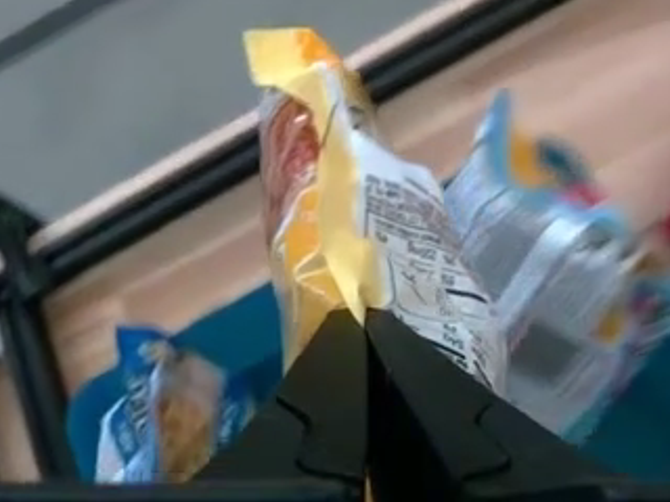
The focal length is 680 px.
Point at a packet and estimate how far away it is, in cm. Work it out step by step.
Position in the image: (593, 304)
Edge pixels: (458, 177), (628, 381)
Size in the image = sqrt((628 - 458)^2 + (381 - 177)^2) = 266 px
Physical size: about 10.0 cm
Distance from the camera = focal length * physical size / size in the image = 680 * 10.0 / 266 = 25.6 cm
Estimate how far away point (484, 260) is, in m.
0.26
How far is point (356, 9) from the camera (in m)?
1.43
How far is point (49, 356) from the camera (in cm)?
38.5
